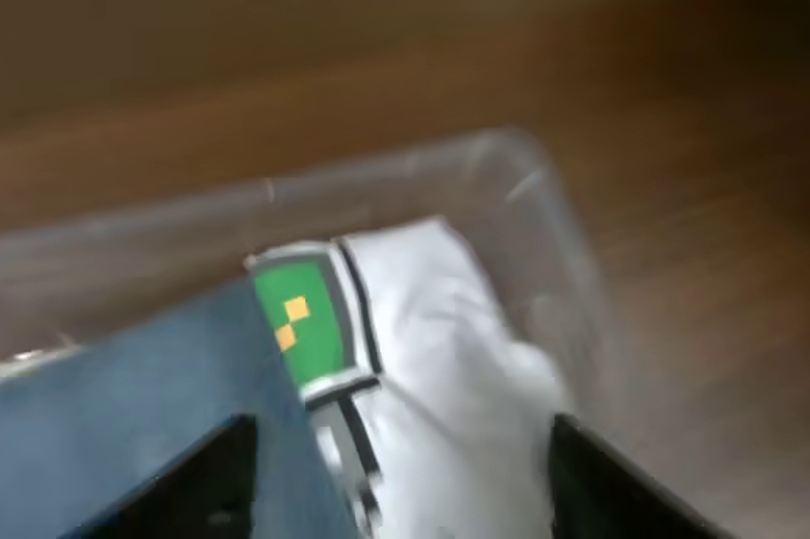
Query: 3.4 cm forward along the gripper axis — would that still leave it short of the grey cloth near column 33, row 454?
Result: Yes
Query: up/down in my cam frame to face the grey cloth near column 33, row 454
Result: That's a move down.
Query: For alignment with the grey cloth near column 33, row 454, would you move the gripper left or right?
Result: That's left.
